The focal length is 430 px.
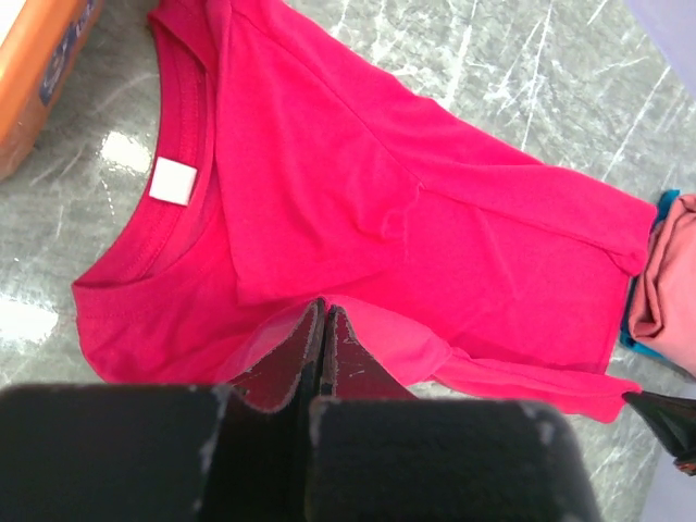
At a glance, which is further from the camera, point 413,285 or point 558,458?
point 413,285

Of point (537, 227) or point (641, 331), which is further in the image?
point (641, 331)

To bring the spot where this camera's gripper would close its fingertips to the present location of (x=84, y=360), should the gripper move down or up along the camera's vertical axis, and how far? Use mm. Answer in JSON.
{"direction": "down", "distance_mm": 46}

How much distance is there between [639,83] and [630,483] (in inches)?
22.70

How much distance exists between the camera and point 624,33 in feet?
1.656

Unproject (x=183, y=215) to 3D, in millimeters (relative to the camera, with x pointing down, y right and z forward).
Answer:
(-32, -110, 286)

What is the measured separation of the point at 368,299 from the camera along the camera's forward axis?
373 mm

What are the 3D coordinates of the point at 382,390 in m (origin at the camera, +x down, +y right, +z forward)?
(0.023, 0.007, 0.078)

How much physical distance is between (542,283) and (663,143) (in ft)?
0.979

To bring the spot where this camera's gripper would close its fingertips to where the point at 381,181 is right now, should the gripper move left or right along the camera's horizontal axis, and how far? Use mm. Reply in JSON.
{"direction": "right", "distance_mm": 35}

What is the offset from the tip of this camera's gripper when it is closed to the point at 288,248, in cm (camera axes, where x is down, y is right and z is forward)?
(-2.9, -3.8, 17.5)

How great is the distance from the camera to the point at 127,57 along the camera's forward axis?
26.8 centimetres

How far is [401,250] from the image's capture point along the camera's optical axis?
1.224ft

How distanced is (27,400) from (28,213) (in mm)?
279

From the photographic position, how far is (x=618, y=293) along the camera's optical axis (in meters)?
0.555

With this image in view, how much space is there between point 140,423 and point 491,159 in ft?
1.398

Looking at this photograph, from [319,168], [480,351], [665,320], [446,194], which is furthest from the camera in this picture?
[665,320]

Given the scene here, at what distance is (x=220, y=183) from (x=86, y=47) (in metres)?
0.111

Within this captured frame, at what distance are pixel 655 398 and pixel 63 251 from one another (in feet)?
2.005

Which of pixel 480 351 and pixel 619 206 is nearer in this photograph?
pixel 480 351

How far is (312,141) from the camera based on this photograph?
32.5 cm

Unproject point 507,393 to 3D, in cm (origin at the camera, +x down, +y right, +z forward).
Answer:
(13.6, 16.9, 44.5)

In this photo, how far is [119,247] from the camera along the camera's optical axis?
0.899ft

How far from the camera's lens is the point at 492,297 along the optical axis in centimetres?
44.1

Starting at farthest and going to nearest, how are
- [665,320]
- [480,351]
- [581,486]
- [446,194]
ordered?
1. [665,320]
2. [480,351]
3. [446,194]
4. [581,486]

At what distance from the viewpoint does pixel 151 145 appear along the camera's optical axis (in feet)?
0.920

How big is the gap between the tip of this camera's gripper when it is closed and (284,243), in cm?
18.1
